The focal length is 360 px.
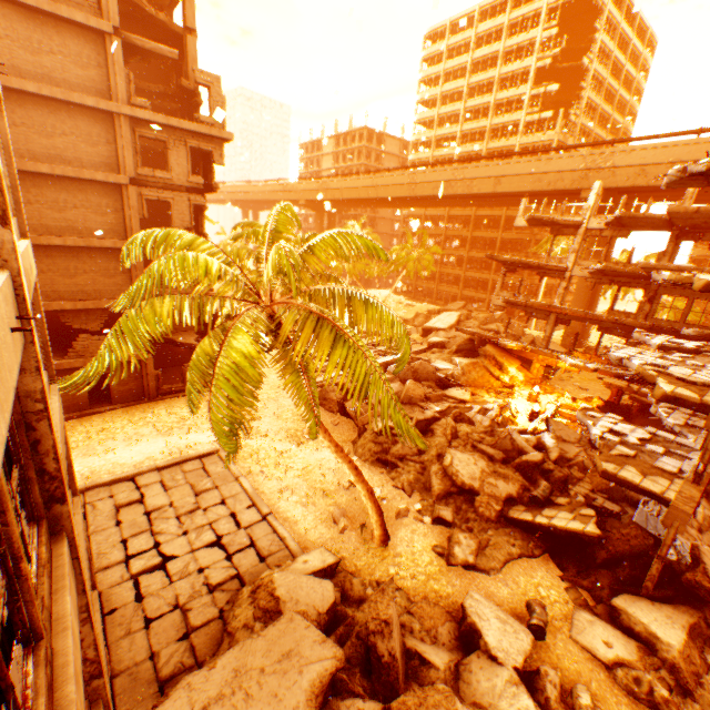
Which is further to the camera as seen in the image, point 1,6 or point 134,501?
point 1,6

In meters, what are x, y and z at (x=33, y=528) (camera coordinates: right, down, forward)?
(-3.27, 1.77, 3.61)

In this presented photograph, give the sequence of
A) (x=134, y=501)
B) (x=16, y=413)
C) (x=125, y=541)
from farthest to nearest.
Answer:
1. (x=134, y=501)
2. (x=125, y=541)
3. (x=16, y=413)

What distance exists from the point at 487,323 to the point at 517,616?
29.0m

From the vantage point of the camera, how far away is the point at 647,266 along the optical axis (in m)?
18.0

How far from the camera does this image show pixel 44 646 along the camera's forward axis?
2.73 meters

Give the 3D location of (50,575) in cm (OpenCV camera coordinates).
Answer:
(-300, 217, 350)

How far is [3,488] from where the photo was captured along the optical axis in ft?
7.67

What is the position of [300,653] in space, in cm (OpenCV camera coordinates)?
(-105, 574, 682)

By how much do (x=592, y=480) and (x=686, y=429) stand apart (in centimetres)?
402

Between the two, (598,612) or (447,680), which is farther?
(598,612)

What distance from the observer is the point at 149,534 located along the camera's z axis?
39.2ft

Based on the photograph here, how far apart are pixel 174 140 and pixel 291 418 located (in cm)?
1645

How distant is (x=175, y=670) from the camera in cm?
830

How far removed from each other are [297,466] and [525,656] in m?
10.4

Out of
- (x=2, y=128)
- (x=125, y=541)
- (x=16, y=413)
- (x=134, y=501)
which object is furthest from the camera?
(x=134, y=501)

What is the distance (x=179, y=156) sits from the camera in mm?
19250

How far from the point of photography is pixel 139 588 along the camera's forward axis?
400 inches

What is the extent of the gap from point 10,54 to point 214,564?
21.6 meters

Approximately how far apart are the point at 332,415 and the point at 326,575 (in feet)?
36.4

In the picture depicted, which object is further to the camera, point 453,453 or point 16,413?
point 453,453

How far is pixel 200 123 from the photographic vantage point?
19.4 meters

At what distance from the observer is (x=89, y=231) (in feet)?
58.5
